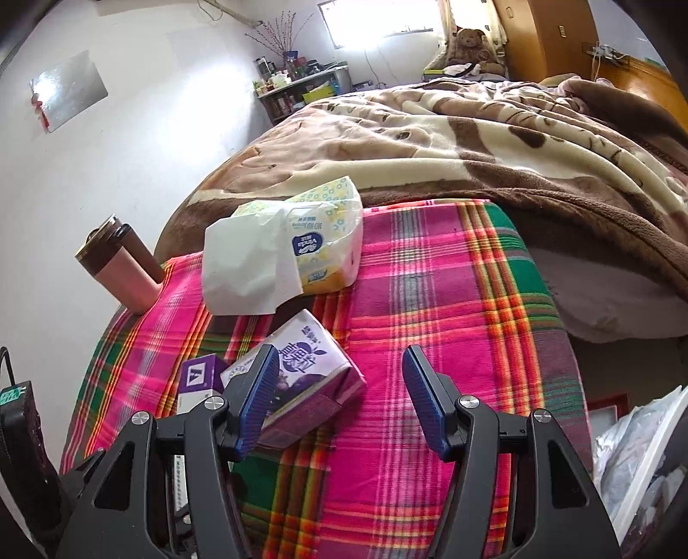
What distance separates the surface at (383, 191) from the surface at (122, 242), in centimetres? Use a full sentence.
Measured in 3D, the distance from the surface at (383, 191) to the surface at (122, 242) is 37.4 cm.
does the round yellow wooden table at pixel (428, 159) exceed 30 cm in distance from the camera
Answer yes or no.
This photo doesn't show any round yellow wooden table.
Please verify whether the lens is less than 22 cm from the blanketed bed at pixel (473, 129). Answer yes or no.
No
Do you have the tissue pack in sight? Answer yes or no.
Yes
